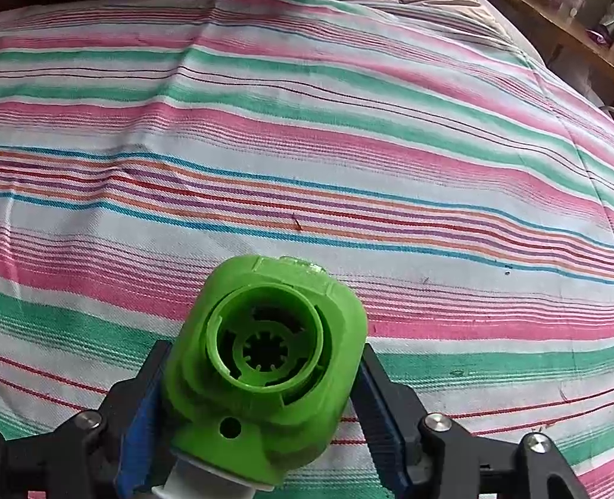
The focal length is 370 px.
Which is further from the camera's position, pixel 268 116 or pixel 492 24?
pixel 492 24

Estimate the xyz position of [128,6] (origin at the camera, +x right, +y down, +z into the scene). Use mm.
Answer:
(-144, -209, 233)

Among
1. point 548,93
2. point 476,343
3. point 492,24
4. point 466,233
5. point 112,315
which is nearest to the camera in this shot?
point 112,315

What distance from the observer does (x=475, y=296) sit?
0.151 metres

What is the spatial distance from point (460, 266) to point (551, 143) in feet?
0.608

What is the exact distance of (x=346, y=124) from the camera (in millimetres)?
194

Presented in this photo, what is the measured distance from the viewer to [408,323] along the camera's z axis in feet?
0.452

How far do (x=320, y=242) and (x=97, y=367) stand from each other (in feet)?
0.320

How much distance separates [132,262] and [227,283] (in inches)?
2.11

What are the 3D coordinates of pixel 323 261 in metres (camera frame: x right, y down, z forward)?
(0.007, 0.005, 0.145)

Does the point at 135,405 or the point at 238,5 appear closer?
the point at 135,405

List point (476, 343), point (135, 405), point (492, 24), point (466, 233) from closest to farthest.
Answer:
point (135, 405) → point (476, 343) → point (466, 233) → point (492, 24)

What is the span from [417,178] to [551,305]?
9.8 centimetres

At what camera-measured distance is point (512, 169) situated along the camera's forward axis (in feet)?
0.684

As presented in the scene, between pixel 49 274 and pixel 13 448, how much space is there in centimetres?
7.8

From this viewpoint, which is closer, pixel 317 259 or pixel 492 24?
pixel 317 259

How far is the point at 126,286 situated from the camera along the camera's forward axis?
0.396ft

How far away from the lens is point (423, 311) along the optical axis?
14.2cm

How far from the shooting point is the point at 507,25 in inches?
17.99

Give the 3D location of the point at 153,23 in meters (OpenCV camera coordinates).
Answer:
(-0.112, -0.176, 0.224)

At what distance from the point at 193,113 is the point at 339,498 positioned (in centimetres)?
18.3

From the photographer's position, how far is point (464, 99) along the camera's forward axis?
0.792 ft

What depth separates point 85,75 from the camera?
7.05 inches
